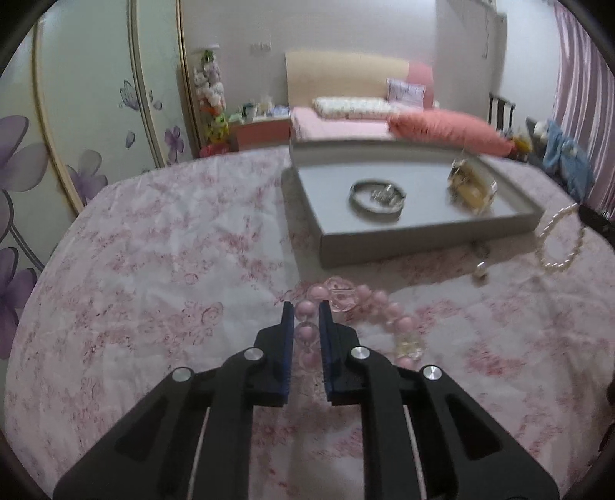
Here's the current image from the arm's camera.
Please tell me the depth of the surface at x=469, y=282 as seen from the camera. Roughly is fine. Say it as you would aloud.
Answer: One hundred sixty-seven millimetres
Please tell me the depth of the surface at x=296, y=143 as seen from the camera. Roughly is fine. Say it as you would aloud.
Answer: Three hundred five millimetres
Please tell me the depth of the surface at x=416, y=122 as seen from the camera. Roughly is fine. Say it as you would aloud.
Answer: One thousand seventy-seven millimetres
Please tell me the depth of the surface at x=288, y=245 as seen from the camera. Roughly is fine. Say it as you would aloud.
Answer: Two hundred four millimetres
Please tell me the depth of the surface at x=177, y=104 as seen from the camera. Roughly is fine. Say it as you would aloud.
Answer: One thousand three hundred sixty-nine millimetres
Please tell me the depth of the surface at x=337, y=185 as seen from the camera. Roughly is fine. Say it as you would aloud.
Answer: Two hundred seventy-six millimetres
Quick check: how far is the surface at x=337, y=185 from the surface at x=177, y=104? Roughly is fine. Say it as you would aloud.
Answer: One thousand eight hundred forty-nine millimetres
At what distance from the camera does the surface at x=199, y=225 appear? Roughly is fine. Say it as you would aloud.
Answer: Two hundred twenty-nine millimetres
